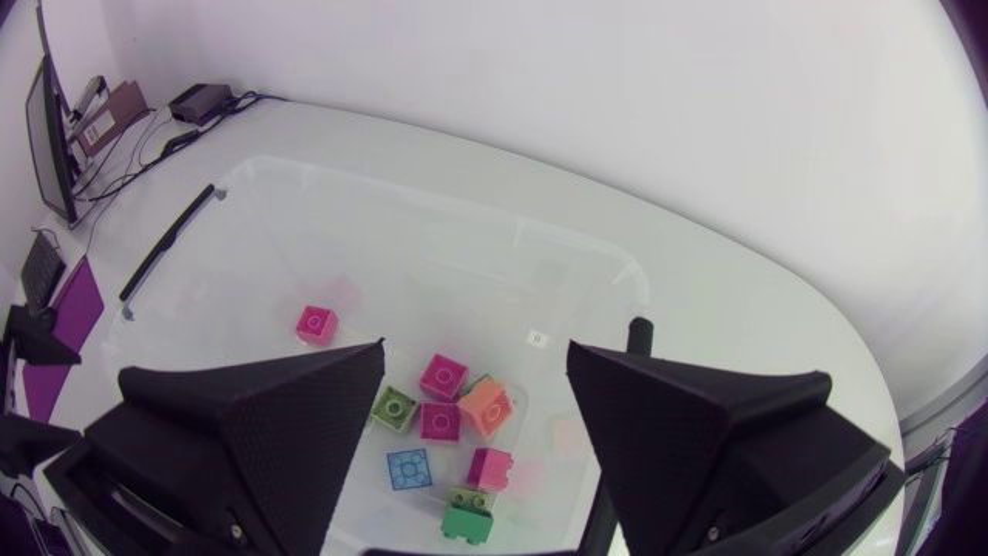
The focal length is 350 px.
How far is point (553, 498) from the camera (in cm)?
23.8
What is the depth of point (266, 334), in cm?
31.6
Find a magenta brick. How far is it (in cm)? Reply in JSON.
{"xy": [443, 377], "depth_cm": 28.0}
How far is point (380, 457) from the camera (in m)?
0.254
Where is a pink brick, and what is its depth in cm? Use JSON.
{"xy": [491, 464], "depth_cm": 22.8}
